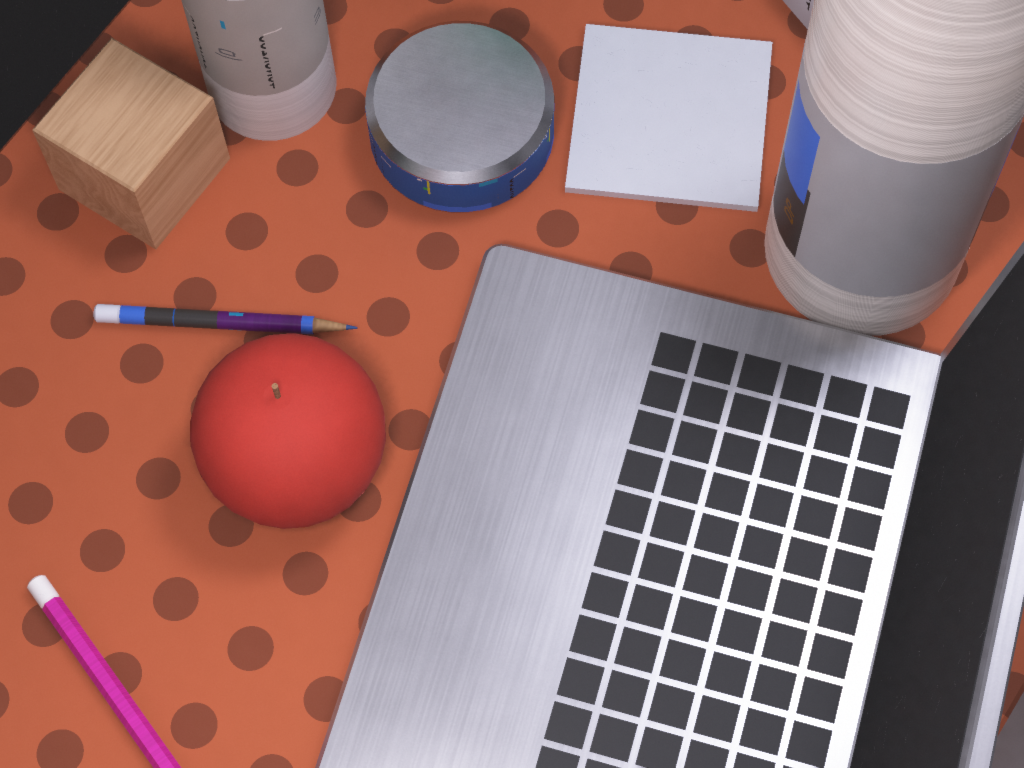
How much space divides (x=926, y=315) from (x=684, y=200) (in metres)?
0.12

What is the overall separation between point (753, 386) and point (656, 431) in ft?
0.15

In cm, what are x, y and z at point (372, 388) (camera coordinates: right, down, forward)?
(-5.8, 0.2, 85.9)

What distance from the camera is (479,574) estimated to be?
0.87 m

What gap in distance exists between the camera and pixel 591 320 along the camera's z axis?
0.91 meters

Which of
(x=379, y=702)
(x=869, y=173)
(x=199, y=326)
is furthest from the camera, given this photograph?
(x=199, y=326)

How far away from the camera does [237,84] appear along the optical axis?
92.1 centimetres

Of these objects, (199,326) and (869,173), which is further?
(199,326)

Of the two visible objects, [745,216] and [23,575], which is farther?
[745,216]

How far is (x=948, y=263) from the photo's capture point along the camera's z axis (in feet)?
2.87

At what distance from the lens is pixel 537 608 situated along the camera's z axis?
0.86 meters

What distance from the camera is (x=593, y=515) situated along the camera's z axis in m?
0.88

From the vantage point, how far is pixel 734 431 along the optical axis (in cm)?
89.1

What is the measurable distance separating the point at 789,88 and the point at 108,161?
0.32 meters

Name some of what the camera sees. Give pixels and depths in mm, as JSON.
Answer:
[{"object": "can", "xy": [460, 116], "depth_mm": 927}, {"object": "pen", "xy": [215, 319], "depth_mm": 920}]

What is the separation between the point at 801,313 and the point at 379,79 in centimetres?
21.6

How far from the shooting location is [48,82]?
1.50 m

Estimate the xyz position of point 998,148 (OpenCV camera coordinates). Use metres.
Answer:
(0.184, -0.089, 0.789)
